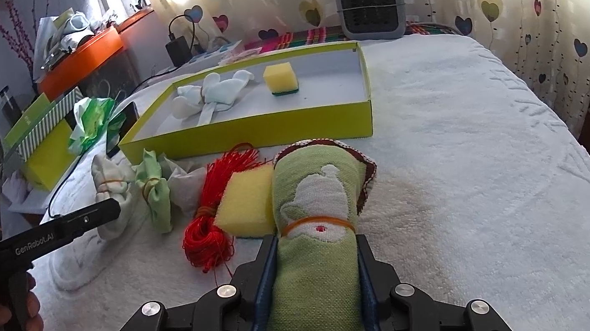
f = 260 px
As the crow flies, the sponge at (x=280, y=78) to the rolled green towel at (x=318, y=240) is 0.207 m.
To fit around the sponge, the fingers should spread 0.033 m.
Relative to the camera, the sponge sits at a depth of 0.256 m.
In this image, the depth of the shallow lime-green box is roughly 0.209 m.
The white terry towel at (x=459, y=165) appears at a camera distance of 0.163 m.
